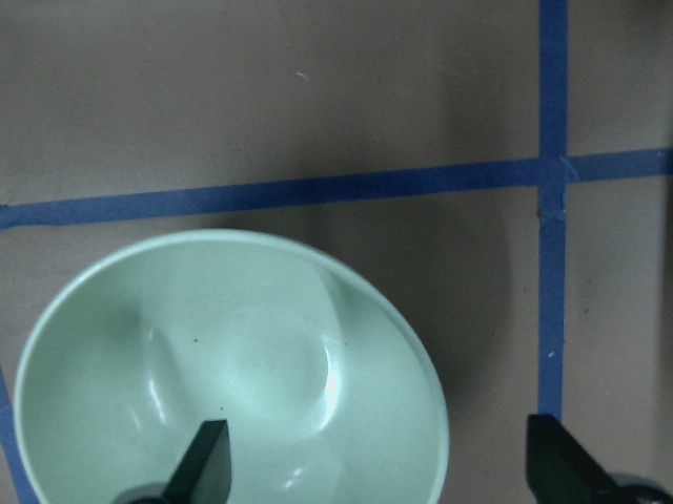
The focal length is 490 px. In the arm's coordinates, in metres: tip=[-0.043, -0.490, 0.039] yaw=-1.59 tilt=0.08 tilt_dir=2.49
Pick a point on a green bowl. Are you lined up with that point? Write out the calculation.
Green bowl: pixel (250, 330)
Going straight down, the gripper lands at: (373, 401)
Gap right in the picture ≈ -0.047 m
Gap up in the picture ≈ 0.022 m
Picture right, in the arm's axes = (cos(yaw), sin(yaw)) = (cos(-1.59), sin(-1.59)) = (-0.019, -1.000)
Picture up, in the arm's axes = (-sin(yaw), cos(yaw)) = (1.000, -0.019)
Move = gap right × picture right + gap up × picture up = -0.047 × (-0.019, -1.000) + 0.022 × (1.000, -0.019) = (0.023, 0.047) m
Goal = tip + move = (-0.043, -0.490) + (0.023, 0.047) = (-0.020, -0.443) m
Length of the move = √(0.023² + 0.047²) = 0.052 m
Lined up (within 0.02 m)? 0.052 ≥ 0.02, so no
